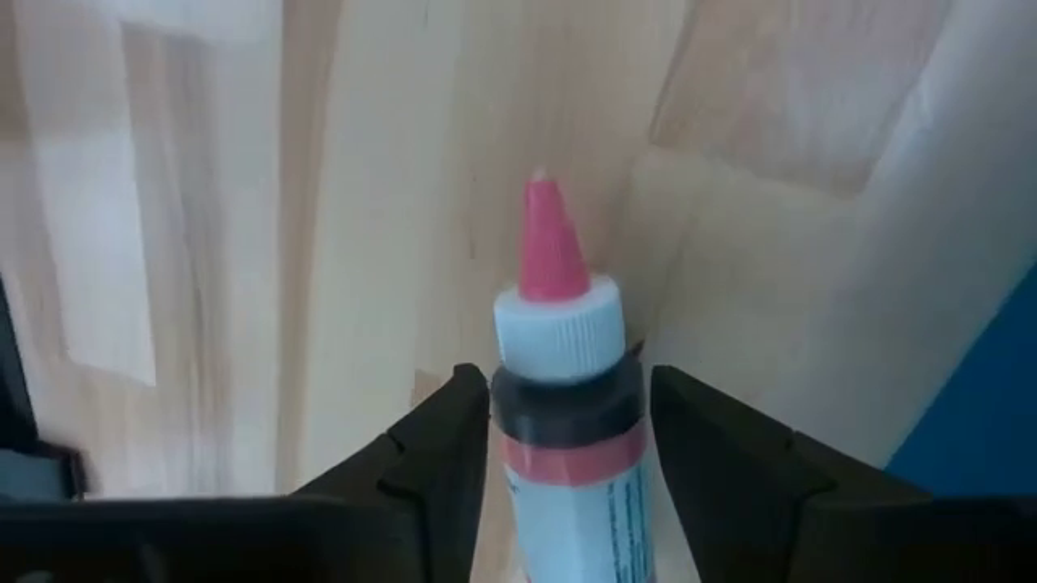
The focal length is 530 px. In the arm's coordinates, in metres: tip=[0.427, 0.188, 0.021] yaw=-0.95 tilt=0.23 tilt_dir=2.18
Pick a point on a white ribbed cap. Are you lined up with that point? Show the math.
White ribbed cap: at (559, 337)
Where the gripper would land: (571, 383)
Error right in the picture: about -0.002 m
Error up in the picture: about 0.014 m
Picture right, in the arm's axes = (cos(yaw), sin(yaw)) = (cos(-0.95), sin(-0.95)) = (0.582, -0.813)
Picture up, in the arm's axes = (-sin(yaw), cos(yaw)) = (0.813, 0.582)
Move = error right * picture right + error up * picture up = -0.002 * (0.582, -0.813) + 0.014 * (0.813, 0.582) = (0.010, 0.010) m
New position = tip + move = (0.427, 0.188) + (0.010, 0.010) = (0.437, 0.198) m
Length of the move = sqrt(0.010^2 + 0.010^2) = 0.014 m
Lined up (within 0.02 m)? 0.014 < 0.02, so yes
